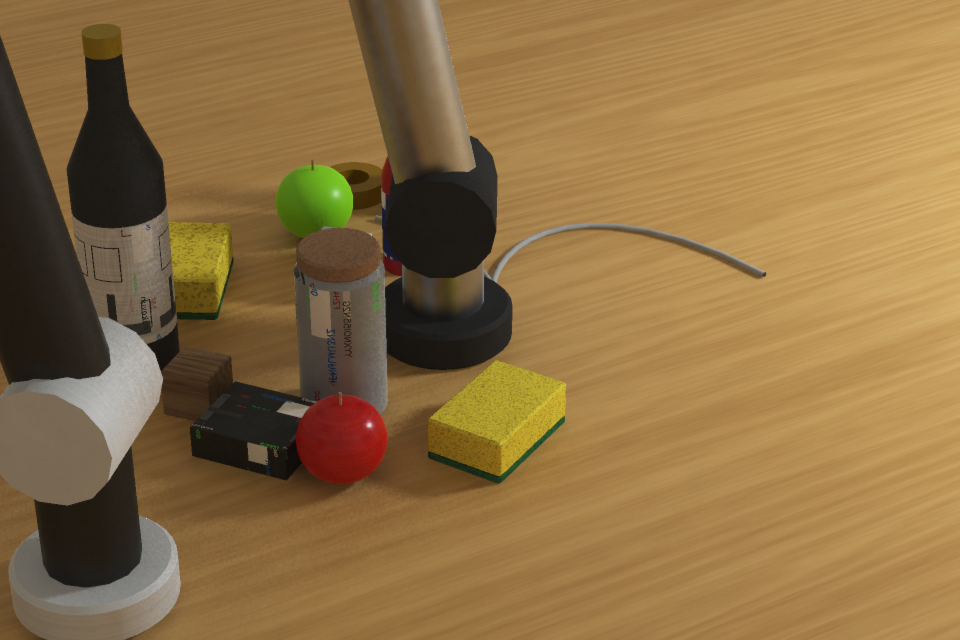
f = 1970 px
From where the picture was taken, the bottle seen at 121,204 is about 1.55 m away.
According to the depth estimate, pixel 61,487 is 1.29 m from the camera.
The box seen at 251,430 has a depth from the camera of 1.53 m.
